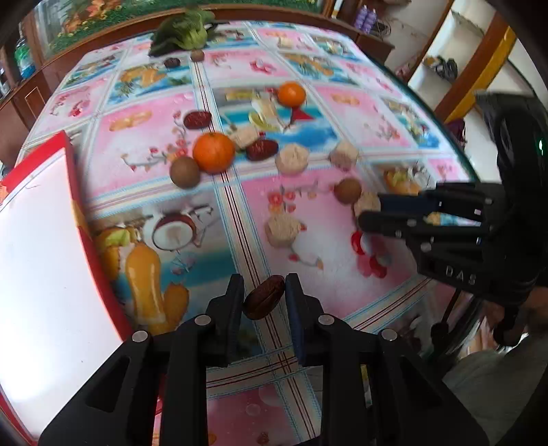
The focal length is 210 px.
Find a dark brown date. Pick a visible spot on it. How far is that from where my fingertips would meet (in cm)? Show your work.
Where the fingertips would meet: at (263, 280), depth ≈ 13.1 cm
Dark brown date: at (264, 297), depth ≈ 11.8 cm
Ahead = object depth - fingertip depth = 11.8 - 13.1 = -1.3 cm
Right of the fingertips ≈ 0.1 cm
Down from the fingertips ≈ 0.7 cm
Total distance = √(ahead² + right² + down²) = √((-1.3)² + 0.1² + 0.7²) = 1.5 cm
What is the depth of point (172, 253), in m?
0.137
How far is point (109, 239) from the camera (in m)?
0.131
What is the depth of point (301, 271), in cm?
14.6
